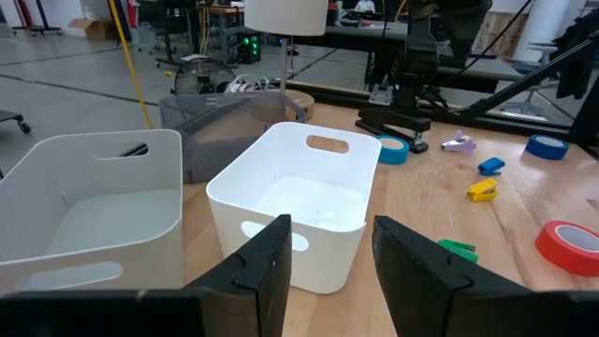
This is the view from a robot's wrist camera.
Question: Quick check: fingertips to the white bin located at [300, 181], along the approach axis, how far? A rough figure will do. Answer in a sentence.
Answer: It's 0.30 meters.

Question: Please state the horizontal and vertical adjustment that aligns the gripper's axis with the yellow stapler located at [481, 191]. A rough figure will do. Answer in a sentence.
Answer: It's 0.23 meters to the right and 0.11 meters down.

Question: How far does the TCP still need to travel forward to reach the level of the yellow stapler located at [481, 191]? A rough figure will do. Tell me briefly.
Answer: Still 0.28 meters.

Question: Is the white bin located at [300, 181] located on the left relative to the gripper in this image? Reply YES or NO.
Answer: YES

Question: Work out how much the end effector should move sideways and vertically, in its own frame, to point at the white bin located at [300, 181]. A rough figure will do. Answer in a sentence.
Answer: The sideways and vertical offset from the gripper's axis to the white bin located at [300, 181] is 0.01 meters to the left and 0.10 meters down.

